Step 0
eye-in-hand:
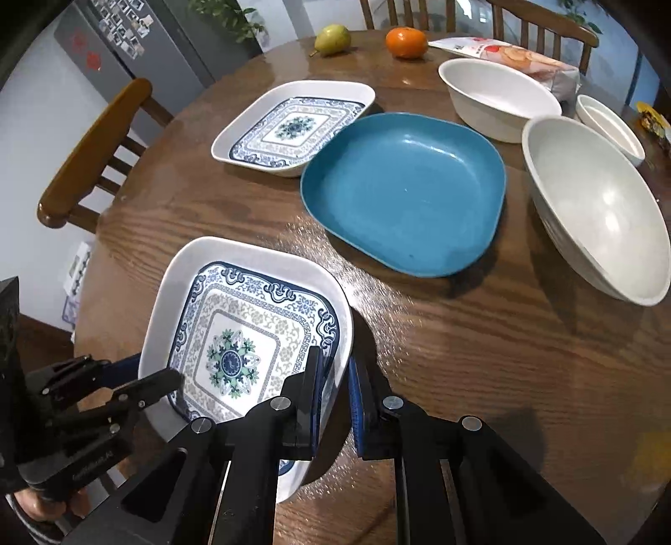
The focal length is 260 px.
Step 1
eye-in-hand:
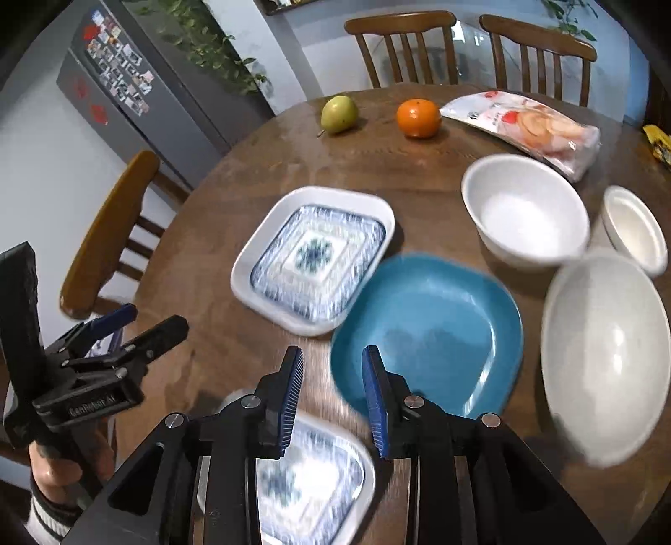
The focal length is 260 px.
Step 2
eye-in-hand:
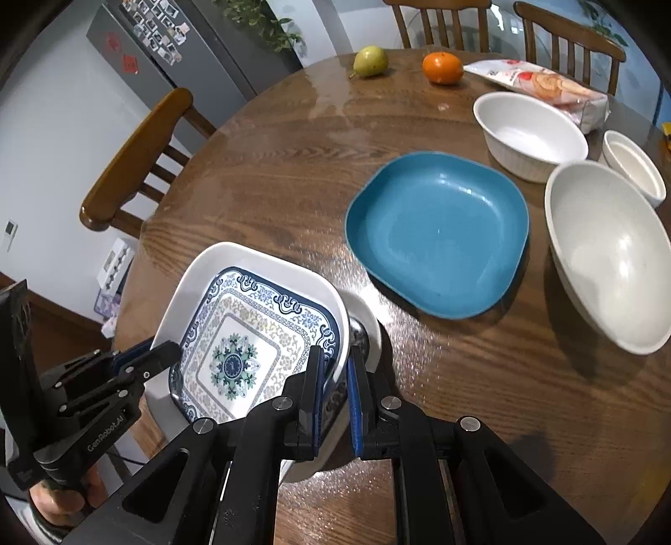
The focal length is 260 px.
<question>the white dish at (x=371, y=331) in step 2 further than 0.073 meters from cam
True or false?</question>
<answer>true</answer>
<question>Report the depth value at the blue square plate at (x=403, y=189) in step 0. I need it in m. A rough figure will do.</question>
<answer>0.17 meters</answer>
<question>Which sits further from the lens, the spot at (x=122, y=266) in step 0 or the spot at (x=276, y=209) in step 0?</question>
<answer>the spot at (x=122, y=266) in step 0</answer>
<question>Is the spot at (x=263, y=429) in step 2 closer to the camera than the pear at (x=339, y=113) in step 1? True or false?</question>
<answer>true</answer>
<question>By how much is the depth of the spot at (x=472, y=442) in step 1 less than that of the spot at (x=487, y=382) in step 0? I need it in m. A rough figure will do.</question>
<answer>0.05 meters</answer>
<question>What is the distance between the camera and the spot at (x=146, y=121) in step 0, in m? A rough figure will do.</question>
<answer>0.97 meters</answer>
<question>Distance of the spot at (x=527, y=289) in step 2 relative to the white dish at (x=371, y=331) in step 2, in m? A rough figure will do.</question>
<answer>0.12 meters</answer>
